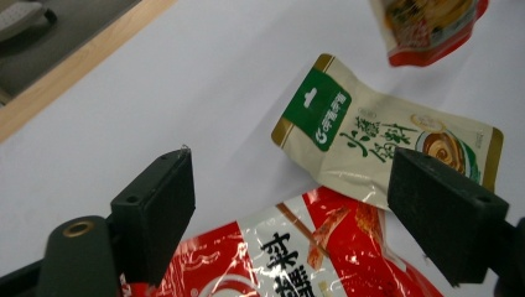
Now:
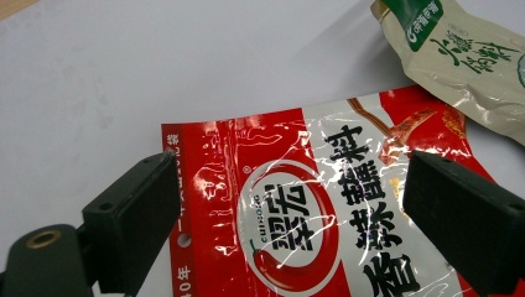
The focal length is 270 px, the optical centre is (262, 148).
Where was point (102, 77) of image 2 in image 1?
[60, 214]
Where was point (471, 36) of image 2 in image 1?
[378, 118]
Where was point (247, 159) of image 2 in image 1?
[192, 282]
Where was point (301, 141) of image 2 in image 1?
[239, 254]
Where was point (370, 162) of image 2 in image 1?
[301, 267]
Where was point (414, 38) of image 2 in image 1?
[323, 139]
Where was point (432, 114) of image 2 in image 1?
[347, 213]
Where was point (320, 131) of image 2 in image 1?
[256, 240]
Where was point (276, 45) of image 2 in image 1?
[212, 153]
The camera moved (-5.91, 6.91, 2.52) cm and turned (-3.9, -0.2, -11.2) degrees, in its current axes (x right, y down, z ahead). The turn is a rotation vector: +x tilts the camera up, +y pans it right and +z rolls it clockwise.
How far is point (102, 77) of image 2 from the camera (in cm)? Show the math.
Match in image 1: (60, 214)
Lens distortion: small
Corrected for the turn = (60, 214) rotated by (3.9, 0.2, 11.2) degrees = (56, 155)
Disparity in y = 155 − 77 = 78 px
Pixels from centre = 155 − 148 = 7 px
Depth = (focal length × move down − pixels from centre × move ahead) ÷ disparity = (270 × 6.91 − 7 × 2.52) ÷ 78 = (1865.7 − 17.64) ÷ 78 = 1848.06 ÷ 78 = 23.7 cm
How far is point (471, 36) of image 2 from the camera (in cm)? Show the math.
Match in image 1: (378, 118)
Lens distortion: small
Corrected for the turn = (378, 118) rotated by (3.9, 0.2, 11.2) degrees = (385, 123)
Disparity in y = 123 − 36 = 87 px
Pixels from centre = 123 − 148 = -25 px
Depth = (focal length × move down − pixels from centre × move ahead) ÷ disparity = (270 × 6.91 − (-25) × 2.52) ÷ 87 = (1865.7 − (-63)) ÷ 87 = 1928.7 ÷ 87 = 22.2 cm
